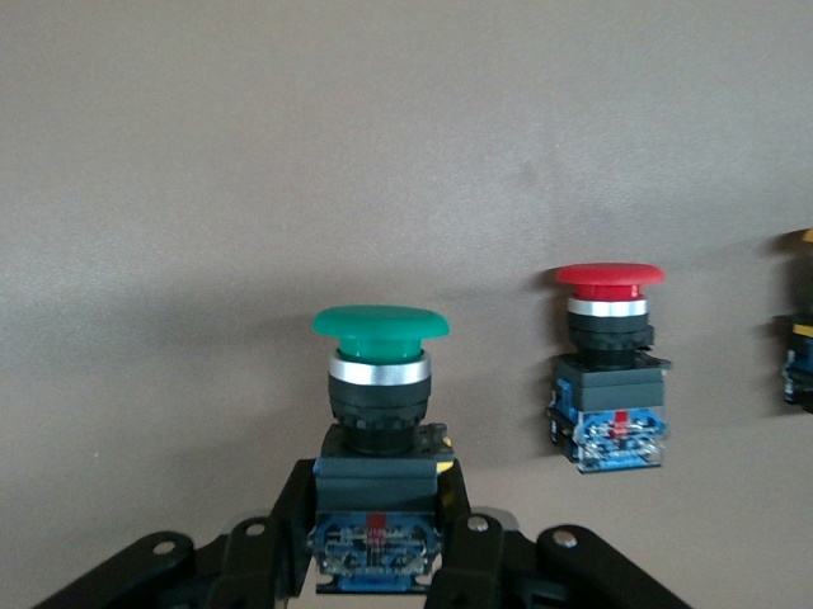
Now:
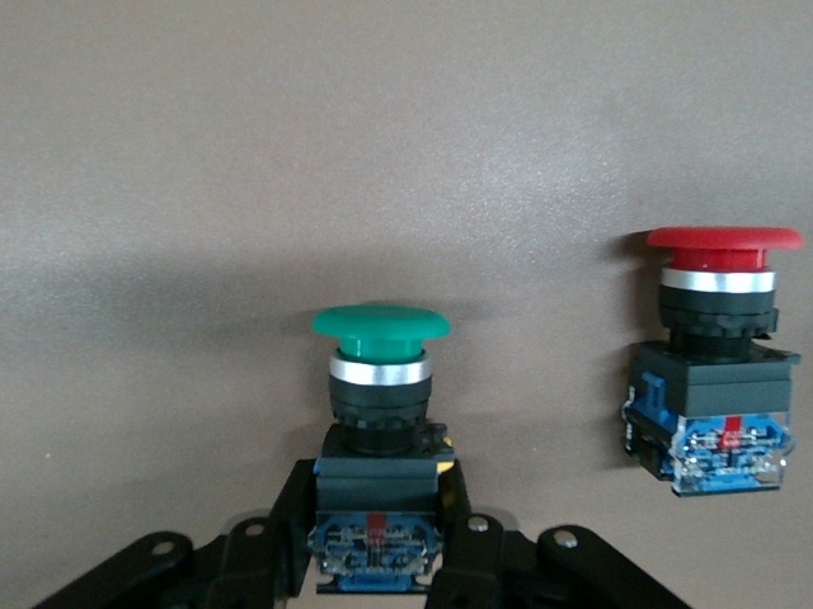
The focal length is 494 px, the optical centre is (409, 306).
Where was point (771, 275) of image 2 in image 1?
[643, 303]
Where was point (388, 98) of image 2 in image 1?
[353, 172]
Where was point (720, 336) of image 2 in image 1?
[607, 350]
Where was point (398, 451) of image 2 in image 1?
moved
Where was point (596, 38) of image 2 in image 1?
[512, 122]
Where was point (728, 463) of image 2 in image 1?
[620, 447]
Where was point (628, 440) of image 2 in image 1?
[553, 434]
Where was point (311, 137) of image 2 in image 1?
[296, 204]
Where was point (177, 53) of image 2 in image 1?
[192, 144]
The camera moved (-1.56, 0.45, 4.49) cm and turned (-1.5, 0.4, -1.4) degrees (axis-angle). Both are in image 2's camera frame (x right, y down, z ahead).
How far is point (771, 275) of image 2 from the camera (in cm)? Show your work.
Match in image 1: (643, 303)
Lens distortion: small
With the camera's turn undone = (643, 303) rotated by (1.5, -0.4, 1.4) degrees = (639, 296)
Shift in x = 639 - 771 = -132 px
Pixels from centre = 639 - 409 = 230 px
Depth = (focal length * move right - pixels from centre * move ahead) / shift = (494 * (-1.56) - 230 * 4.49) / (-132) = (-770.64 - 1032.7) / (-132) = -1803.34 / (-132) = 13.7 cm
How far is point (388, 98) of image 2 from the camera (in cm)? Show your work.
Match in image 1: (353, 172)
Lens distortion: small
With the camera's turn undone = (353, 172) rotated by (1.5, -0.4, 1.4) degrees = (353, 157)
Shift in y = 157 - 98 = 59 px
Pixels from centre = 157 - 306 = -149 px
Depth = (focal length * move down - pixels from centre * move ahead) / shift = (494 * 0.45 - (-149) * 4.49) / 59 = (222.3 - (-669.01)) / 59 = 891.31 / 59 = 15.1 cm
